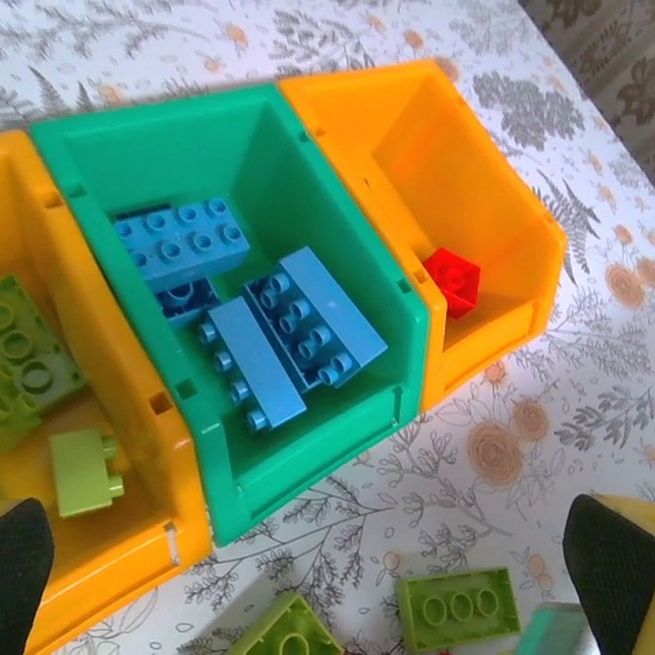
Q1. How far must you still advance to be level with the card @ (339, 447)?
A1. I can't spot any card.

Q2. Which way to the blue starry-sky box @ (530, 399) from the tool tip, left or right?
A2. I can't find the blue starry-sky box in this picture.

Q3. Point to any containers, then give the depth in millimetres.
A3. (171, 130), 241 mm

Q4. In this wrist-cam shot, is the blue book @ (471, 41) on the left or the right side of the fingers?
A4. I can't answer that: there isn't a blue book in the photo.

